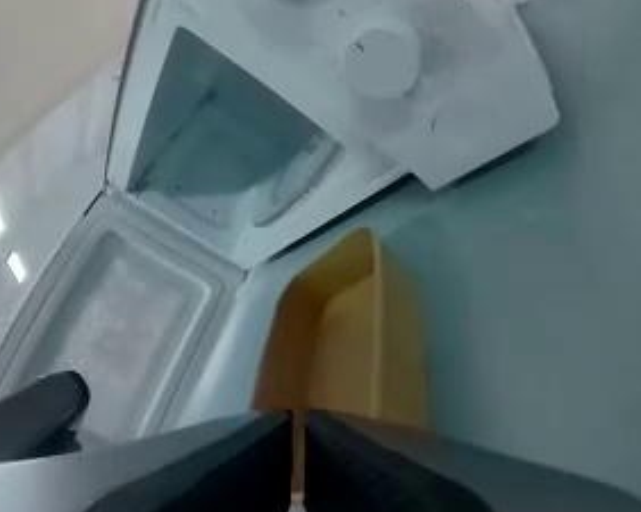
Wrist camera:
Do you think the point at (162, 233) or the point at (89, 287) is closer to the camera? point at (89, 287)
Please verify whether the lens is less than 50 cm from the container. Yes
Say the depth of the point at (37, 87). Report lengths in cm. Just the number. 186.5
